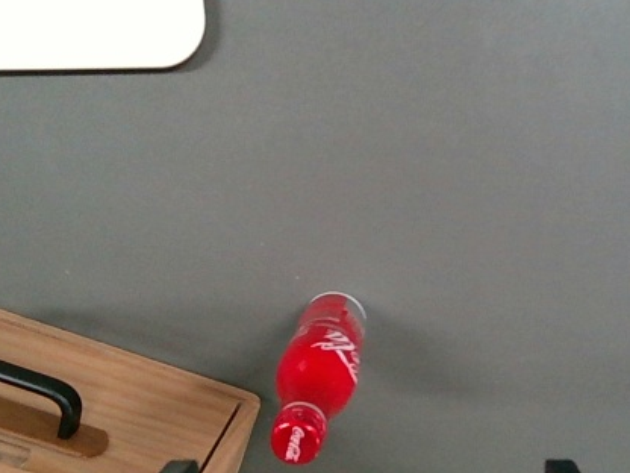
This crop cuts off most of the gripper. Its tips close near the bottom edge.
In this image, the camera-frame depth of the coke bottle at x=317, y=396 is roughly 356 millimeters.
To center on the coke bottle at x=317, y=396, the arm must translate left.
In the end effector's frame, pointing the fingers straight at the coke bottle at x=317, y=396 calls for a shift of 43 millimeters left and 49 millimeters down.
